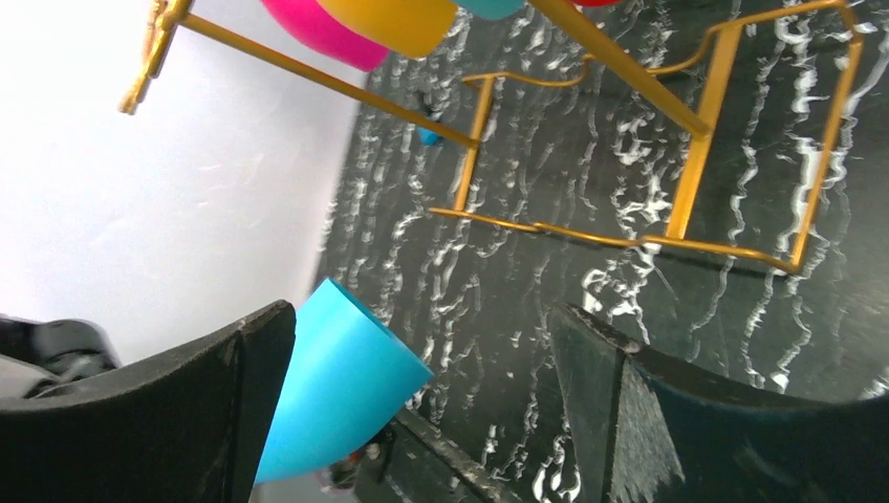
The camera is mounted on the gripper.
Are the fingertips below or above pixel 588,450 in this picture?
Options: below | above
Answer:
above
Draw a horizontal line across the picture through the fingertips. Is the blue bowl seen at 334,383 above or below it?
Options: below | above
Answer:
below
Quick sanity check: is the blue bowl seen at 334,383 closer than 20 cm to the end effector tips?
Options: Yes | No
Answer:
Yes
